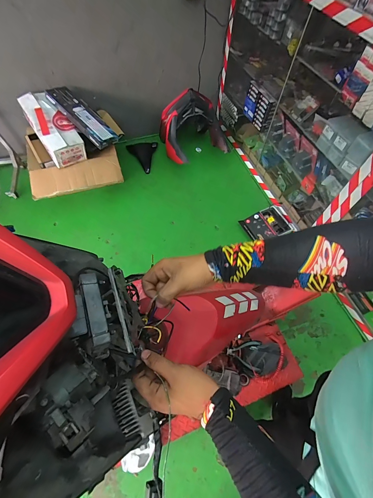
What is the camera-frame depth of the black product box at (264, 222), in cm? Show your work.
Edges: (247, 234), (288, 215)
True span parallel to the image plane ≈ 29.8 cm
Apparent span = √((288 - 247)² + (234 - 215)²) = 45 px
Focal length ≈ 240 px
Depth = focal length · true span / apparent span = 240 · 29.8 / 45 = 158.9 cm
